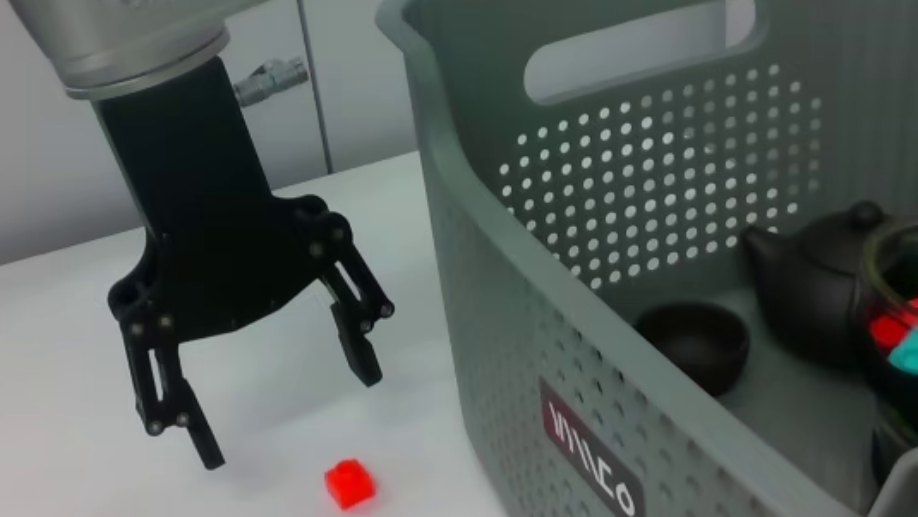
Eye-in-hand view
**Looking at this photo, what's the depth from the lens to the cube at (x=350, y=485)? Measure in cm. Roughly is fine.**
43 centimetres or so.

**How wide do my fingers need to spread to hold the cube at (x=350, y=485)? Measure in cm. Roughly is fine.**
Just about 2 centimetres.

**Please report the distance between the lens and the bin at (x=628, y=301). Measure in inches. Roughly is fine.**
Maybe 19 inches.

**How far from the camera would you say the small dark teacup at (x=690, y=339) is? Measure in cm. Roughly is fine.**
About 46 centimetres from the camera.

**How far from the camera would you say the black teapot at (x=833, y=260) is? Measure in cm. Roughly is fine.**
Its depth is about 45 centimetres.

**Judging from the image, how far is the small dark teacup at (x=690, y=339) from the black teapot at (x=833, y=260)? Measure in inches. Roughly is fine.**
Somewhere around 3 inches.

